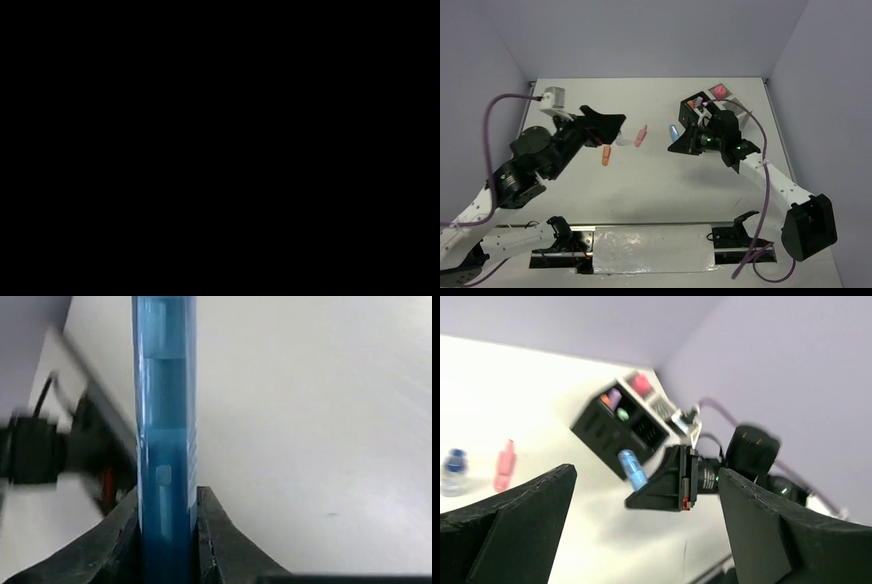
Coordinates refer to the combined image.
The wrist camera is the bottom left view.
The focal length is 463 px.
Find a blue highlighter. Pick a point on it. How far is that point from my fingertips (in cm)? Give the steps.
Where the fingertips would meet: pixel (172, 495), depth ≈ 14.9 cm
Blue highlighter: pixel (165, 416), depth ≈ 9.2 cm
Forward = object depth - fingertip depth = 9.2 - 14.9 = -5.7 cm
Right of the fingertips ≈ 0.1 cm
Down from the fingertips ≈ -2.3 cm
Distance = sqrt(forward^2 + right^2 + down^2) = sqrt((-5.7)^2 + 0.1^2 + (-2.3)^2) = 6.1 cm
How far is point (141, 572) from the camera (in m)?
0.104
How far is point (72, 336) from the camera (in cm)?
71.4
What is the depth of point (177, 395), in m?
0.091
